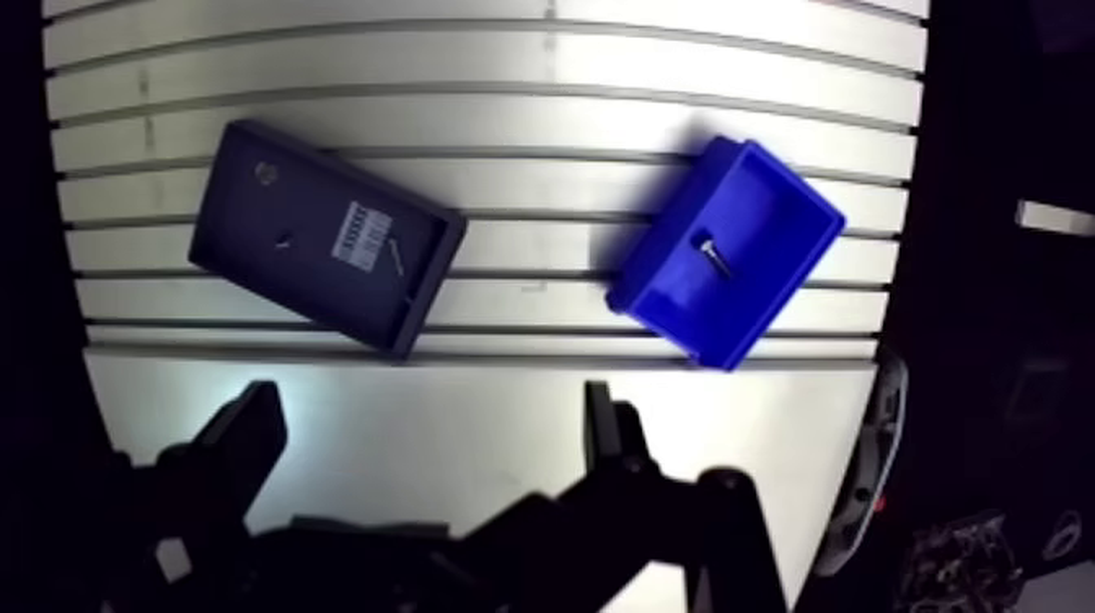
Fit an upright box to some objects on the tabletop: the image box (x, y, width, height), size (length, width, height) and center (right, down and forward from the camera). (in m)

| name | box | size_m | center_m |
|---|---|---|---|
| dark gray plastic tray | [189, 121, 277, 236] | [0.214, 0.138, 0.025] | [-0.184, -0.056, 0.476] |
| blue plastic bin | [608, 137, 236, 233] | [0.166, 0.115, 0.071] | [0.135, -0.041, 0.469] |

